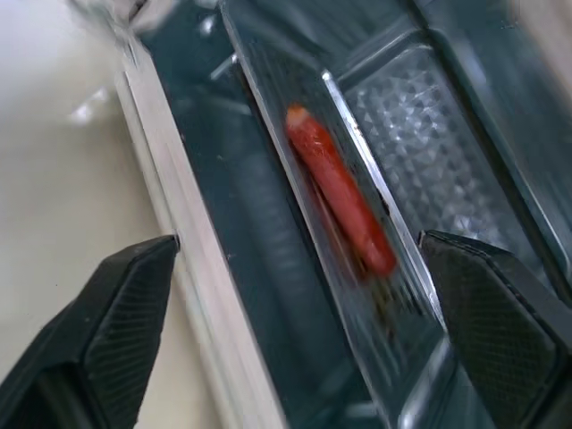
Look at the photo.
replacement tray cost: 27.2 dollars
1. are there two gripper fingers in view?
yes, there are two
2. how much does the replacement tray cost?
the replacement tray costs 27.2 dollars.
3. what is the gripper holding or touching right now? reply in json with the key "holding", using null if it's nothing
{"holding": null}
4. Compared to the surface at (369, 281), how much farther from the lens is the surface at (394, 106), in centimetres?
7.4 cm.
5. Taking 9.2 cm as the threshold, is the surface at (369, 244) beyond it from the camera?
Yes.
6. Camera-to-spot seen at (416, 116) range, in centimetres?
26.2 cm.
7. distance the spot seen at (416, 116) and the surface at (369, 244)
(in centimetres)
12.8 cm.
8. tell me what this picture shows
a gripper's two dark fingers are over a teal surface with metal trays, one of which has a long red sausage-like item in it.
